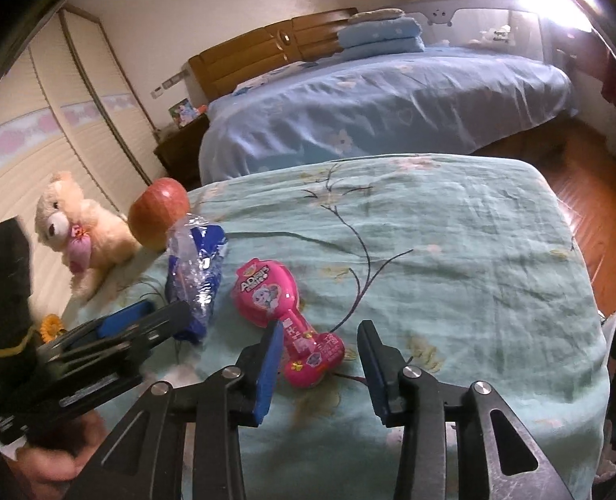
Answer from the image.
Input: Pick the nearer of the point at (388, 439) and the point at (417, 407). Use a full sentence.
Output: Looking at the point at (388, 439) and the point at (417, 407), what sits nearer the lens is the point at (417, 407).
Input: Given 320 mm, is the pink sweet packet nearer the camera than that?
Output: Yes.
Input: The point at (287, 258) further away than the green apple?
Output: I can't see the green apple here.
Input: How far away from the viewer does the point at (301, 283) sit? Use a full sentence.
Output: The depth of the point at (301, 283) is 170 mm.
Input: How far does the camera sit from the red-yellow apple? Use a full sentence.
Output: The distance between the camera and the red-yellow apple comes out to 247 mm.
